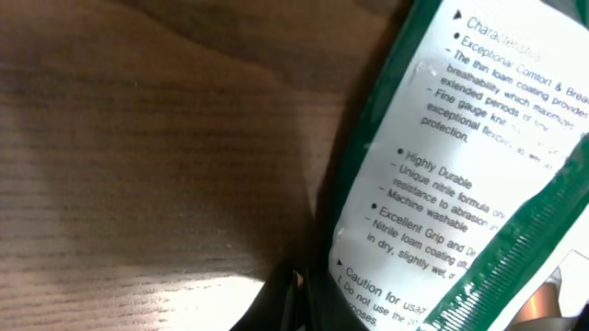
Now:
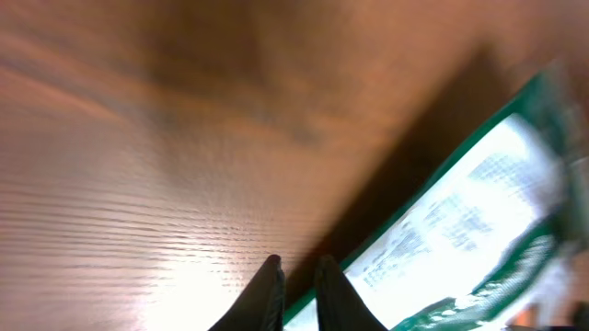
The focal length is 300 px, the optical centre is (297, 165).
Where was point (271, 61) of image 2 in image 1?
out of view
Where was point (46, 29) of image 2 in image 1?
out of view
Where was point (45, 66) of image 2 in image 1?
out of view
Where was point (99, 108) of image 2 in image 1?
out of view
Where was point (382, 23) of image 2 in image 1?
out of view
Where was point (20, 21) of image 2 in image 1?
out of view
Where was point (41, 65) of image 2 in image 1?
out of view
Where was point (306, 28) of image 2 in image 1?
out of view
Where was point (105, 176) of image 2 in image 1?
out of view
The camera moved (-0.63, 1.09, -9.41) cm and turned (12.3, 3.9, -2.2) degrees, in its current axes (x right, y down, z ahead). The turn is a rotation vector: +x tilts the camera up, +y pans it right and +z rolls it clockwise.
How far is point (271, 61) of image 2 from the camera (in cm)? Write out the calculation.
In image 1: out of view, so can't triangulate
Depth by eye ≈ 16.0 cm
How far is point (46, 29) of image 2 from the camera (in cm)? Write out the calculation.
In image 1: out of view, so can't triangulate
Depth by eye ≈ 12.6 cm
